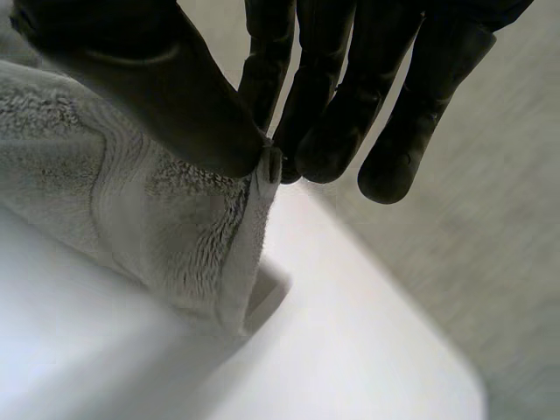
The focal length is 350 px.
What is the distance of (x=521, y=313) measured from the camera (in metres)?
0.579

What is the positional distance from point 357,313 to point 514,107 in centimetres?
40.6

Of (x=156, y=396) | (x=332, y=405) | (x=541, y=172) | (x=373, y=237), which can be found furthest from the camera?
(x=373, y=237)

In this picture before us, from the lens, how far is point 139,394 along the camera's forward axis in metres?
0.275

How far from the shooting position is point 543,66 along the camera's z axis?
506 mm

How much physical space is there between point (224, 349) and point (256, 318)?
0.212 feet

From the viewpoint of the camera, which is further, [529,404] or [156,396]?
[529,404]

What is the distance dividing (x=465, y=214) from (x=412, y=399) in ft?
1.029

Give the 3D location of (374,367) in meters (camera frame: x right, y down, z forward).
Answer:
(0.132, 0.219, 0.468)

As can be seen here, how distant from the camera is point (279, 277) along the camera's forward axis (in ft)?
1.575

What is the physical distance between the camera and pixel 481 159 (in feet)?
1.861

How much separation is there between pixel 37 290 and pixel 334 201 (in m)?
0.541

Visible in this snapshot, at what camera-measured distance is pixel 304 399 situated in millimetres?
358

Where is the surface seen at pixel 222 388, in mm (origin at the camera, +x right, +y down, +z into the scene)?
(-50, 167, 316)

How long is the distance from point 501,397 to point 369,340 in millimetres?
326

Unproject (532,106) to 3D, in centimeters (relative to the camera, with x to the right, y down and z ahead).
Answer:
(39.0, -15.4, 52.1)

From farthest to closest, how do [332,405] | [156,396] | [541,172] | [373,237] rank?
1. [373,237]
2. [541,172]
3. [332,405]
4. [156,396]

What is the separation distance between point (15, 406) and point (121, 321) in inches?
3.46

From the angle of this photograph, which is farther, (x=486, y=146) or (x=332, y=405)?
(x=486, y=146)

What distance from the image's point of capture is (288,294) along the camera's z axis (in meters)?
0.476

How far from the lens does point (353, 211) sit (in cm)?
69.5

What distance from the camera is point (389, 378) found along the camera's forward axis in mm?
472

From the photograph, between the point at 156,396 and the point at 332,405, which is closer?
the point at 156,396
